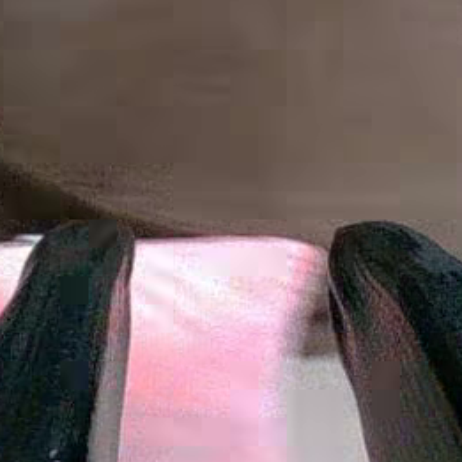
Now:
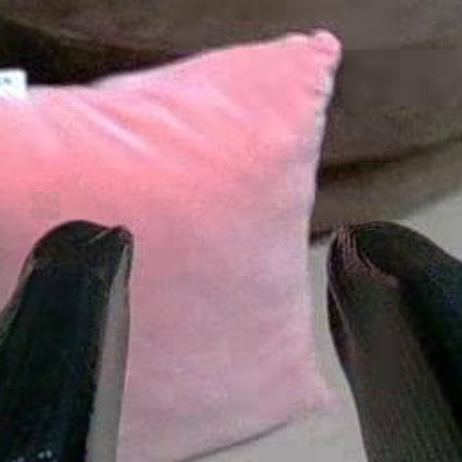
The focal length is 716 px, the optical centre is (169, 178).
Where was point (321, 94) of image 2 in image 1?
[298, 280]
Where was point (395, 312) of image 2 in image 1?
on the gripper
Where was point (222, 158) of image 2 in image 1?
[213, 323]
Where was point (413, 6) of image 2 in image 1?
[389, 204]
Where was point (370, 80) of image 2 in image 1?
hidden
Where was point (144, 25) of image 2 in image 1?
[165, 200]
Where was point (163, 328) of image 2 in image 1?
[157, 440]
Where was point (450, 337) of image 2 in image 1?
on the gripper
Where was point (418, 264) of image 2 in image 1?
on the gripper
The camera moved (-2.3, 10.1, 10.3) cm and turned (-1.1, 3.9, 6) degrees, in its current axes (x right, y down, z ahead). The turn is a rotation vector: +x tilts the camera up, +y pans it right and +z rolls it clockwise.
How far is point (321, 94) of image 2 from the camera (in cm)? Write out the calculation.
In image 1: (298, 280)
Lens distortion: small
With the camera's turn undone = (298, 280) rotated by (1.1, -3.9, -6) degrees = (257, 254)
Parallax in y = 254 - 94 = 160 px
Pixels from centre = 254 - 178 = 76 px
Depth = (focal length * move down - pixels from centre * move ahead) / parallax = (716 * 10.1 - 76 * 10.3) / 160 = (7231.6 - 782.8) / 160 = 6448.8 / 160 = 40.3 cm
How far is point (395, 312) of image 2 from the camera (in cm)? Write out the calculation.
In image 1: it moves with the camera, so can't triangulate
Estimated depth ≈ 7.5 cm
